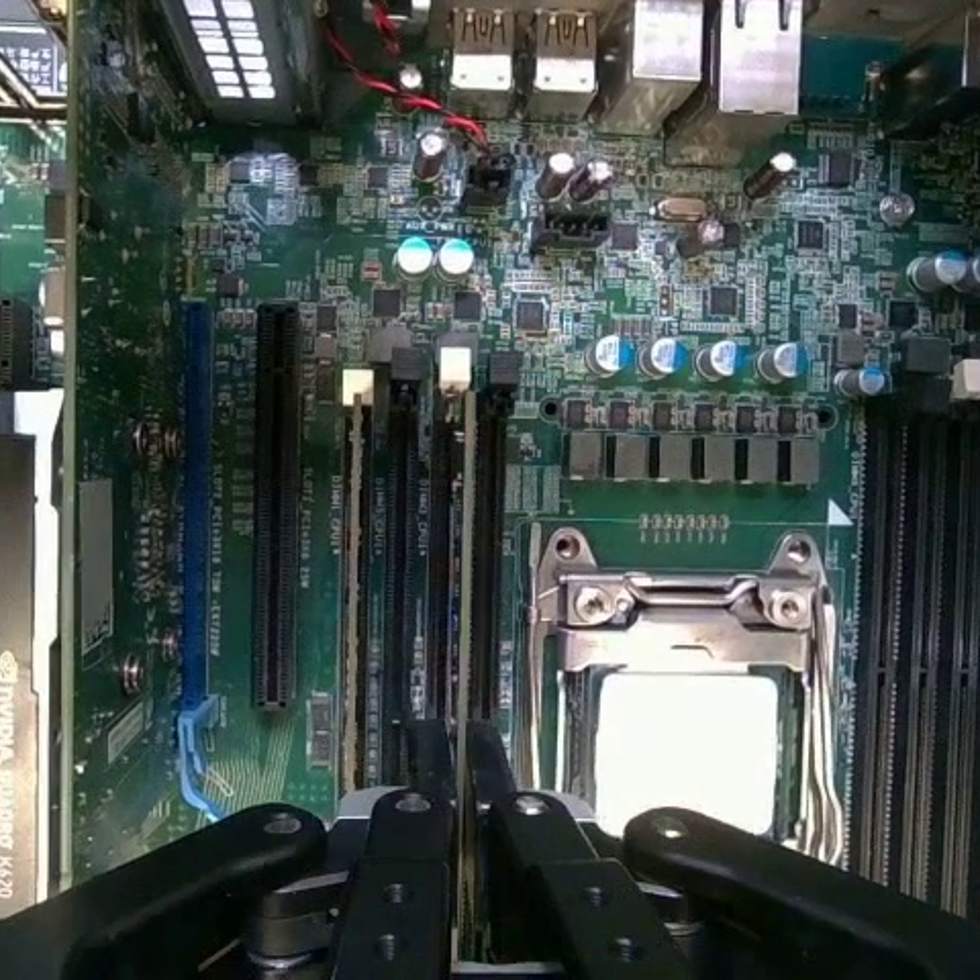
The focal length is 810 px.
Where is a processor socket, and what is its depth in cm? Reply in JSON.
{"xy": [680, 715], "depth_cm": 18.4}
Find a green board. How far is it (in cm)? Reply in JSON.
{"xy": [660, 268], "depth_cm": 18.8}
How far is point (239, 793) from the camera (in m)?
0.188
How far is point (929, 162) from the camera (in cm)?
19.0
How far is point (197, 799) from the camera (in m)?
0.173
